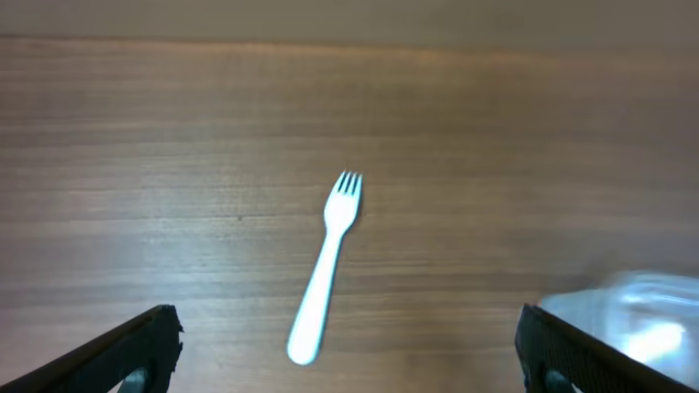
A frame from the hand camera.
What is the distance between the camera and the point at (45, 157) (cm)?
32.8 centimetres.
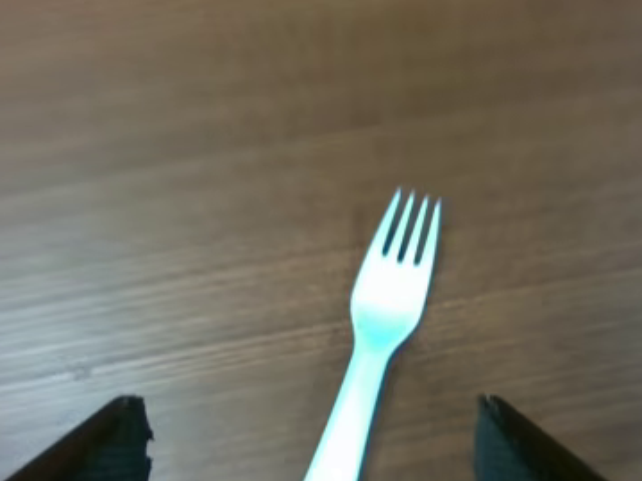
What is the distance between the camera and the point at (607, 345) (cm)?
21.2 centimetres.
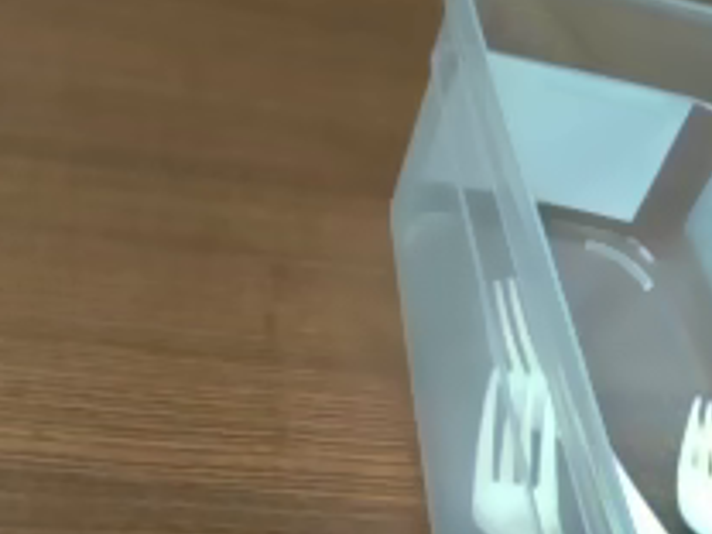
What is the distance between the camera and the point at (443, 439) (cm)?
32.9 centimetres.
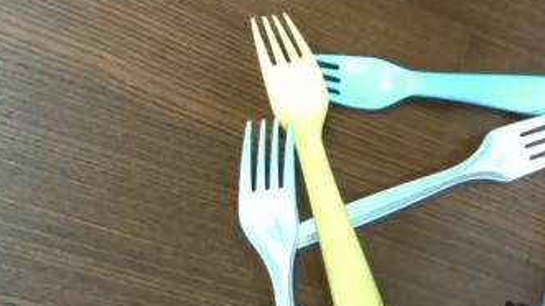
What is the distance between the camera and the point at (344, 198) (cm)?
24.9 centimetres.
